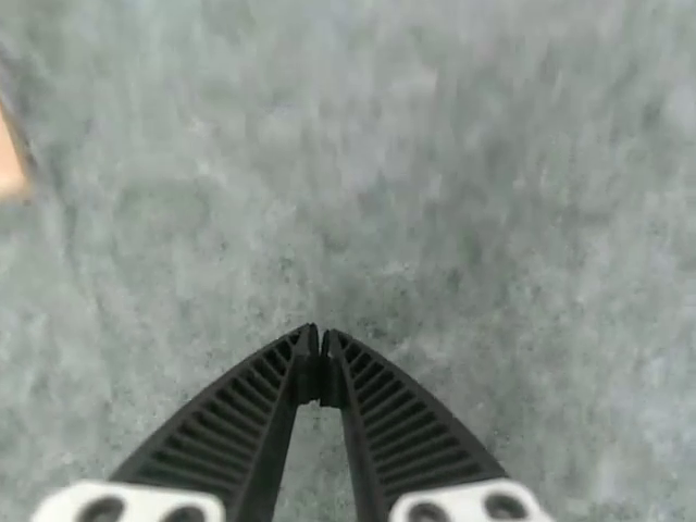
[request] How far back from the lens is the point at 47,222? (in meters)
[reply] 0.152 metres
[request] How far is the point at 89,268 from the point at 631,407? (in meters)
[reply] 0.167 metres
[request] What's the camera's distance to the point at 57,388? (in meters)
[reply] 0.142 metres
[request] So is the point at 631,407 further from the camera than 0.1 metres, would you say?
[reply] Yes
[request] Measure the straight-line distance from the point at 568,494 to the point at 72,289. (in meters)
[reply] 0.157 metres
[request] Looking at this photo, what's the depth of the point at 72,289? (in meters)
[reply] 0.148 metres
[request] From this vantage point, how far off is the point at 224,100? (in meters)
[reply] 0.161 metres
